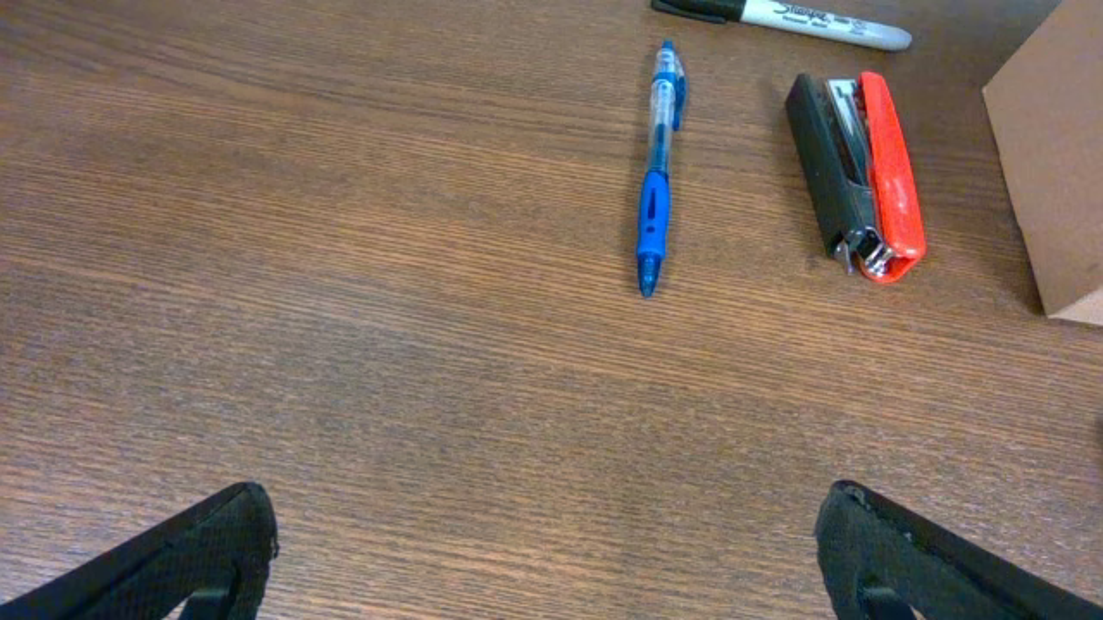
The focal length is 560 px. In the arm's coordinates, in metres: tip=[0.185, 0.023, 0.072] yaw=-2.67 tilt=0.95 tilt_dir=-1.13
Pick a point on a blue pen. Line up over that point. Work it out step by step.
Blue pen: pixel (667, 85)
Where the gripper would land: (537, 553)
Offset right in the picture ≈ 0.056 m
Offset up in the picture ≈ 0.198 m
Picture right, in the arm's axes = (cos(yaw), sin(yaw)) = (cos(-2.67), sin(-2.67)) = (-0.891, -0.454)
Picture up, in the arm's axes = (-sin(yaw), cos(yaw)) = (0.454, -0.891)
Move = offset right × picture right + offset up × picture up = 0.056 × (-0.891, -0.454) + 0.198 × (0.454, -0.891) = (0.040, -0.202) m
Target = tip + move = (0.185, 0.023) + (0.040, -0.202) = (0.225, -0.179) m
Distance to move = √(0.040² + (-0.202)²) = 0.206 m
Lined up before moving (within 0.02 m)? 0.206 ≥ 0.02, so no
